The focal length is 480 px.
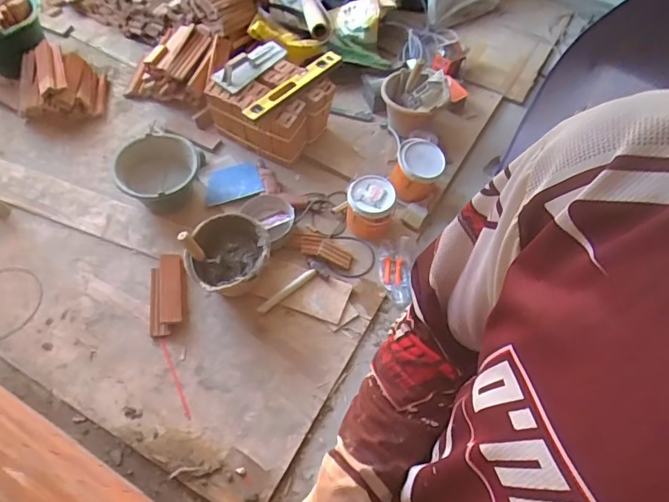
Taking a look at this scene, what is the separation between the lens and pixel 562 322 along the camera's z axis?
23.1 centimetres

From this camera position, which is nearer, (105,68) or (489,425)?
(489,425)

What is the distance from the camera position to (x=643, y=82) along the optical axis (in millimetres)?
1800

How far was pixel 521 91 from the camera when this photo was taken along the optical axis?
2060 mm

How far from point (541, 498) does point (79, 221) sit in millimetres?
1724

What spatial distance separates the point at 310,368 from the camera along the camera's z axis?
56.89 inches

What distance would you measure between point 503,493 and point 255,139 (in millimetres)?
1579

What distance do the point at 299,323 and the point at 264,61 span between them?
922 millimetres

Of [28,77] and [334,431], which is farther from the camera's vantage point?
[28,77]

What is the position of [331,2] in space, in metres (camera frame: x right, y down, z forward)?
(-0.014, -1.088, 2.105)

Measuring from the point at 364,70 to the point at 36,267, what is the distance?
53.57 inches

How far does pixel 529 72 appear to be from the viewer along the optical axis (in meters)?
2.105

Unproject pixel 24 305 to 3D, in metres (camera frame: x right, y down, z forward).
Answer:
(-0.966, 0.170, 1.500)

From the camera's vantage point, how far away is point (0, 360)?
4.554 feet

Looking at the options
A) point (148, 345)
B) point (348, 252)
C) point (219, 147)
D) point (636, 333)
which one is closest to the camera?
point (636, 333)

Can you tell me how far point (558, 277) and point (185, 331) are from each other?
136.3 centimetres

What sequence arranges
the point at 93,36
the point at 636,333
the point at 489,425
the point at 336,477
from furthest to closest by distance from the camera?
1. the point at 93,36
2. the point at 336,477
3. the point at 489,425
4. the point at 636,333

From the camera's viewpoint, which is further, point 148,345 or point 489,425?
point 148,345

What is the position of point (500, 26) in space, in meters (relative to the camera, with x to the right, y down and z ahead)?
(0.750, -1.010, 2.164)

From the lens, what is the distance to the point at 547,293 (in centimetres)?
24.6

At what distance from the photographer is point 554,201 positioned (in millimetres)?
262

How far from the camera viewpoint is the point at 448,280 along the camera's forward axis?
0.406 m

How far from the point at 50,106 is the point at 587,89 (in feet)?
6.503
